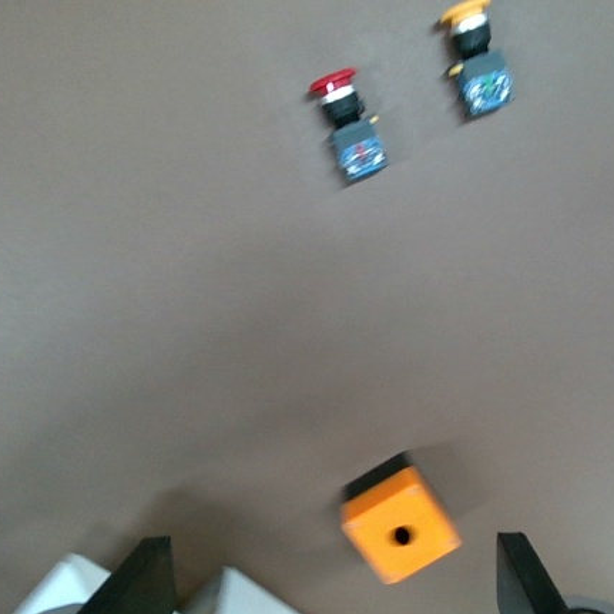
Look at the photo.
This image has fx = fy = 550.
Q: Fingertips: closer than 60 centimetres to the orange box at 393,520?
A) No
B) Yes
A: B
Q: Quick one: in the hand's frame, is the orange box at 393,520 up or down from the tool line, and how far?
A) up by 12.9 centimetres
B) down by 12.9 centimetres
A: B
